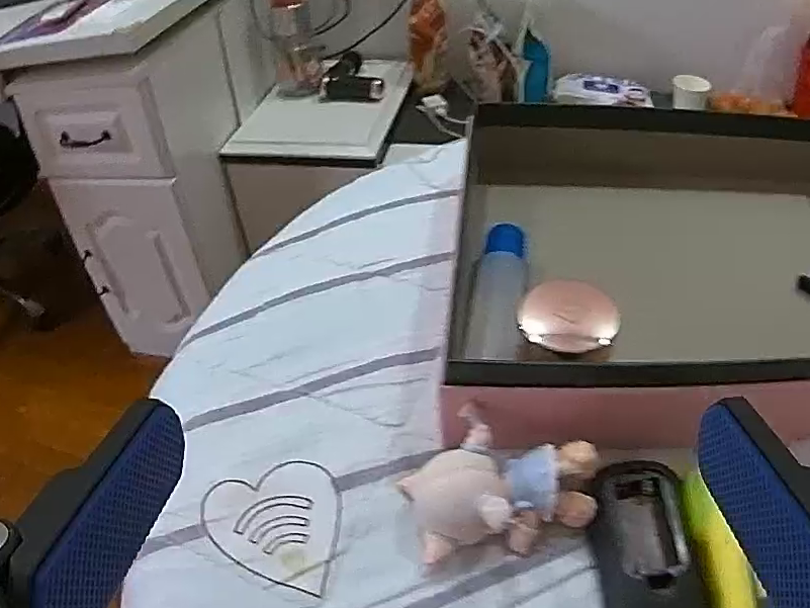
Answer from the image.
Would a gripper entering from the right border of the photo reach the pink box @ (714, 367) sooner than one entering from the left border?
Answer: yes
In the OpenGL convention, where the camera looks down the negative z axis, which object has a z value nearer to zero, the yellow highlighter @ (724, 580) or the blue-capped bottle @ (502, 281)?
Answer: the yellow highlighter
Name the side of the yellow highlighter @ (724, 580) where the round rose-gold compact @ (567, 317) isn't, right or left.
Answer: right
If the pig doll @ (486, 494) and the yellow highlighter @ (724, 580) traded places, would the pig doll @ (486, 494) end up to the right or left of the yellow highlighter @ (724, 580)?
Answer: right
Which side of the pink box @ (714, 367) do I nudge, left or right, so it ends up closer to the middle of the image?
Answer: right
